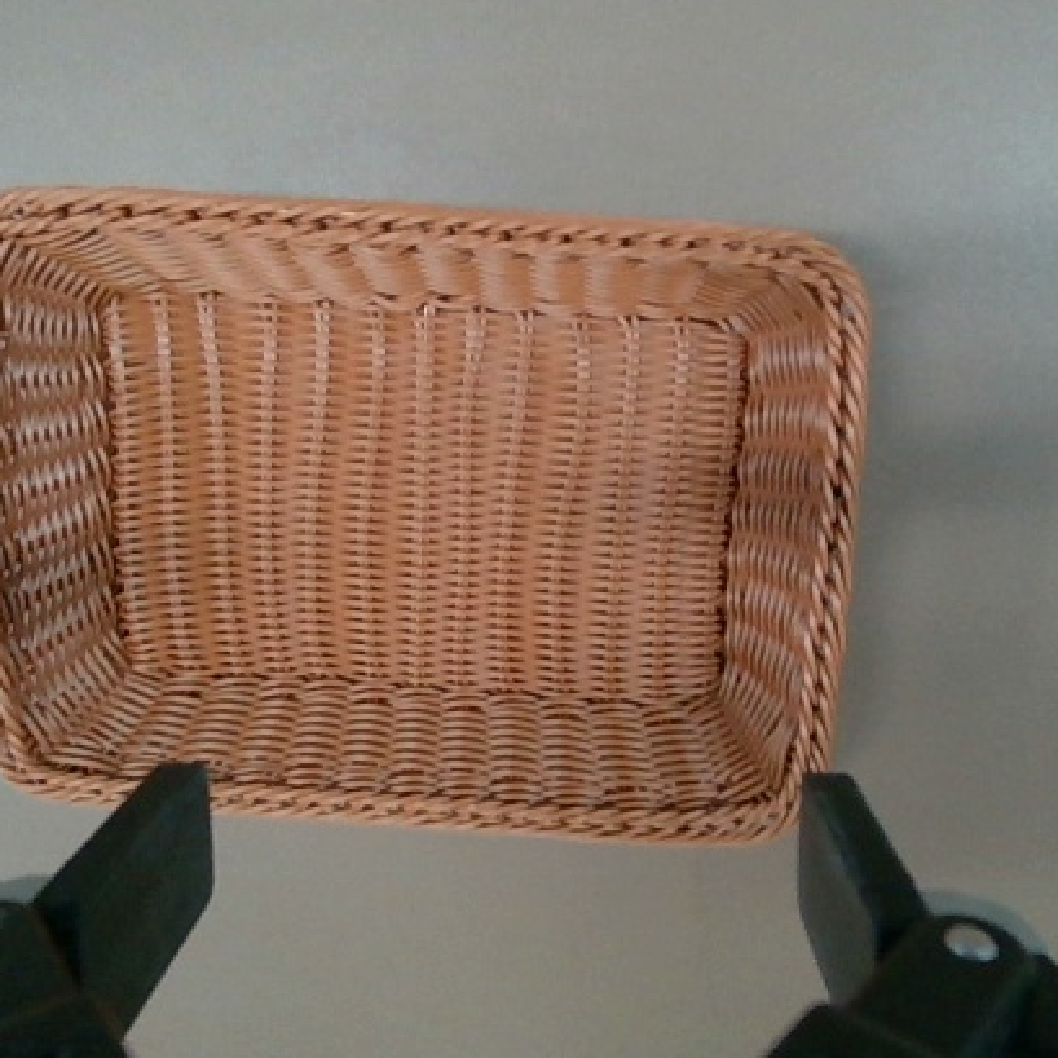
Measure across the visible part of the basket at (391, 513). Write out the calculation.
Physical size ~ 24.1 cm
Opposite edges: (373, 818), (412, 208)
Size in the image = sqrt((412 - 373)**2 + (818 - 208)**2) = 611 px
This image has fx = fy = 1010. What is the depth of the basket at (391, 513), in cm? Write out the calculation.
Depth = focal length * physical size / size in the image = 1010 * 24.1 / 611 = 39.8 cm
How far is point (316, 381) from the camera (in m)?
0.428
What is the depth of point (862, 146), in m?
0.415
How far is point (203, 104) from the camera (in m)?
0.414
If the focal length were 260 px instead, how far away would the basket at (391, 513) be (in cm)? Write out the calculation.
Depth = focal length * physical size / size in the image = 260 * 24.1 / 611 = 10.3 cm
